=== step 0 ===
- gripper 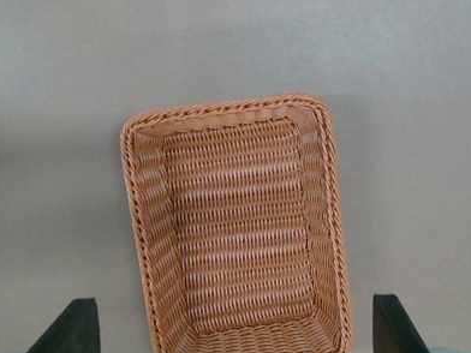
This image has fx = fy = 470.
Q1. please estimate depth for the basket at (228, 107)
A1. 52.7 cm

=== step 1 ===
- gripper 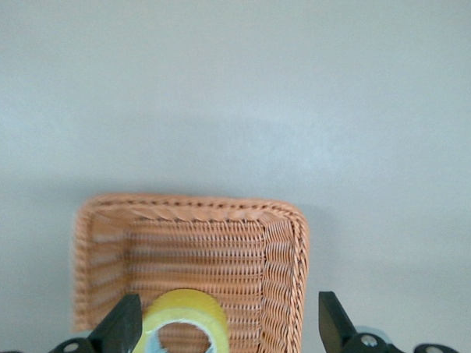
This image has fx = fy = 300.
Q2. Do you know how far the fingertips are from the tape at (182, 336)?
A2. 24.6 cm

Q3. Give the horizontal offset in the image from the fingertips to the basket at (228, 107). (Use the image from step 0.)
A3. Left by 2.9 cm

